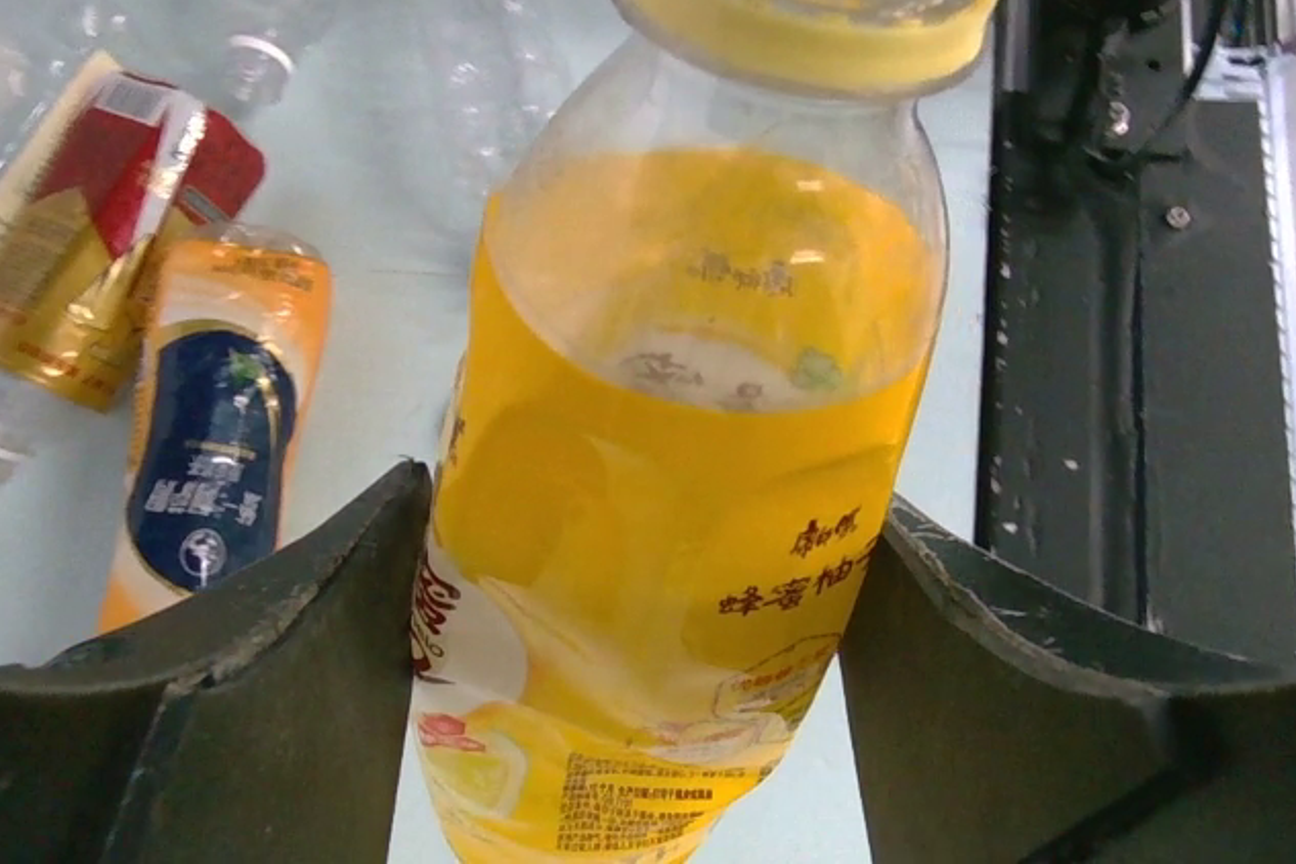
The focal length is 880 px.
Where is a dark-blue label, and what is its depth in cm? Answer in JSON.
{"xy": [203, 500], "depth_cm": 32.2}
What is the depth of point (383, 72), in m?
0.45
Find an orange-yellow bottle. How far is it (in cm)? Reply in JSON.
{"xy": [709, 271], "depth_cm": 8.9}
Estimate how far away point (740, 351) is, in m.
0.09
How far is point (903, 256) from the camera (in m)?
0.10
